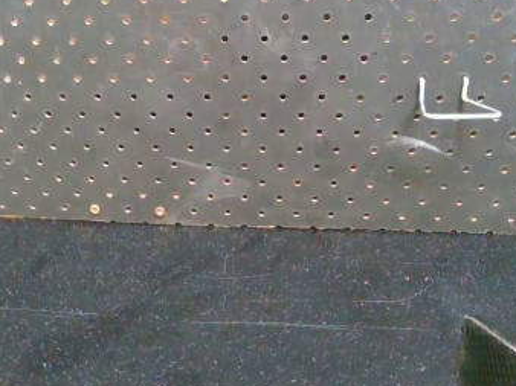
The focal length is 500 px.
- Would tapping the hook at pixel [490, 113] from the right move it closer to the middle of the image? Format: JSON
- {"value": "yes"}
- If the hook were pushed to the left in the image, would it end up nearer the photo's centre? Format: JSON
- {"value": "yes"}
